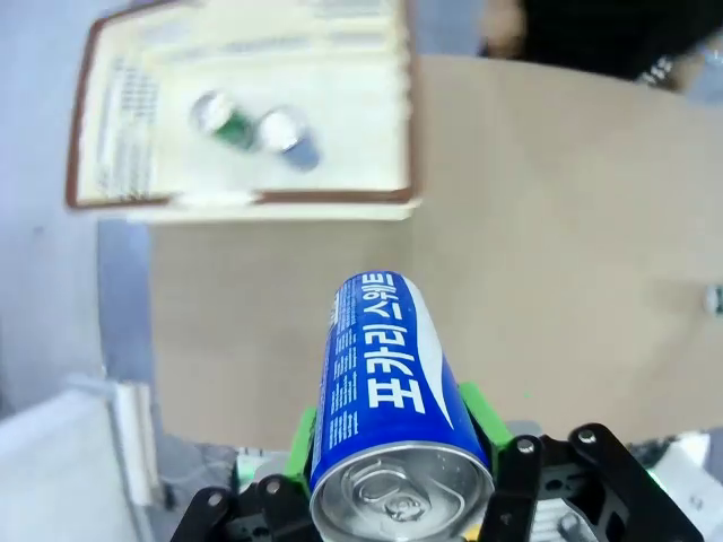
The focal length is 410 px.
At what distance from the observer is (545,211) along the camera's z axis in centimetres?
54.2

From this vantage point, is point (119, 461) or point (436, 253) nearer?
point (436, 253)

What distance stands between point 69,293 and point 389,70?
1.76 meters

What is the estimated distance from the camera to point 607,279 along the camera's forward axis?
0.55 metres

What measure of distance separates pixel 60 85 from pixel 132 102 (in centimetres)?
144.7

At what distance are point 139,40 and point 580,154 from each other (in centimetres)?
64.9

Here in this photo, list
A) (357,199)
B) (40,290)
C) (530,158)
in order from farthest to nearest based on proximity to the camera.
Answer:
1. (40,290)
2. (530,158)
3. (357,199)

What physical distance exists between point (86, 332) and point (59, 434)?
21.37 inches

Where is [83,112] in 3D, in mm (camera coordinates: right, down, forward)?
(-328, -206, 353)

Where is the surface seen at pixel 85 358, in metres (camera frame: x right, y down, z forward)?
(-1.382, 0.322, 1.632)

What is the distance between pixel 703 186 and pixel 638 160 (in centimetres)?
15.6

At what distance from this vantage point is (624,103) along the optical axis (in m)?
0.52

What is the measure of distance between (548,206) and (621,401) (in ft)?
1.12

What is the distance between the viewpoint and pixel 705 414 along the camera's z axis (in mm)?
563

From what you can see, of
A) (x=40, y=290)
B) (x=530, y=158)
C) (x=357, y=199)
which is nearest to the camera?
(x=357, y=199)

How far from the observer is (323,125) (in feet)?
1.77

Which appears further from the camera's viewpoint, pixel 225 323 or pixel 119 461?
pixel 119 461

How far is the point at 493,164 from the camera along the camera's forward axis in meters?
0.54

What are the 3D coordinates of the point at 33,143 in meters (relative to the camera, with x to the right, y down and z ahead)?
(-1.385, -0.611, 1.187)

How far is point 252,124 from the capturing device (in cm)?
54.2

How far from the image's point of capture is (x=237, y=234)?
56.2cm

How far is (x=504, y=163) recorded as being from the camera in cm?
53.6

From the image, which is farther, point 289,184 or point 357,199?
point 289,184
